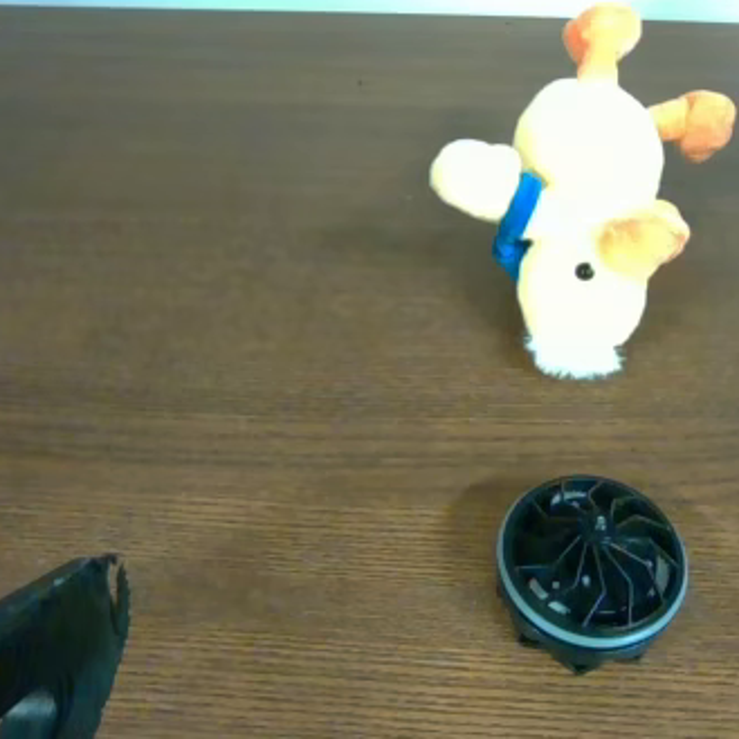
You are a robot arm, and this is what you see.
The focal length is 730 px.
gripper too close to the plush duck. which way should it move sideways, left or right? left
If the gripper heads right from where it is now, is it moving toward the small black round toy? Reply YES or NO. YES
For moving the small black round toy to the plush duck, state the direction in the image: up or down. up
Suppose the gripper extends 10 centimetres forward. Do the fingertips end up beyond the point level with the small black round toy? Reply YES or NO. YES
